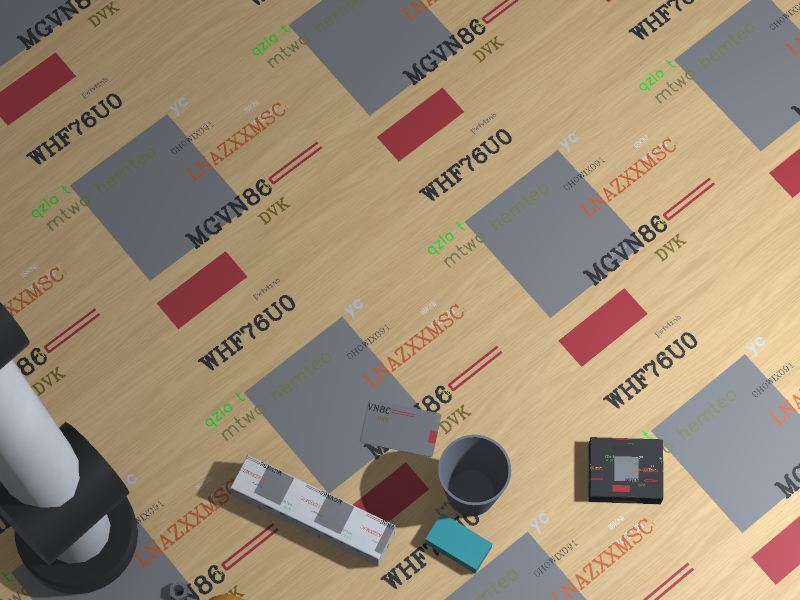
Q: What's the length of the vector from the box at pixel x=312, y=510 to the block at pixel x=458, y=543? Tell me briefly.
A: About 0.17 m, straight-line.
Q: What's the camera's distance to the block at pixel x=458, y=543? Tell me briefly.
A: Approximately 2.72 m.
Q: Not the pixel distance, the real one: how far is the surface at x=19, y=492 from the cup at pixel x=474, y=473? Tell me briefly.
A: roughly 0.56 m
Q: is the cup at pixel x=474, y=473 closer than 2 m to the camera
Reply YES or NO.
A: NO.
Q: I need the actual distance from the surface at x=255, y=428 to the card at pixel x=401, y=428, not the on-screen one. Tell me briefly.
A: approx 0.17 m
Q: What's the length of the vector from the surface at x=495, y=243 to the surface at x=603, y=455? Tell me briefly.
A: That's roughly 0.30 m.
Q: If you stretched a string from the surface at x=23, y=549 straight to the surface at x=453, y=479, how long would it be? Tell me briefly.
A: I get 0.50 m.
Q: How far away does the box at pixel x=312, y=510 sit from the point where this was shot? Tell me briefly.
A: The camera is 2.71 m from the box at pixel x=312, y=510.
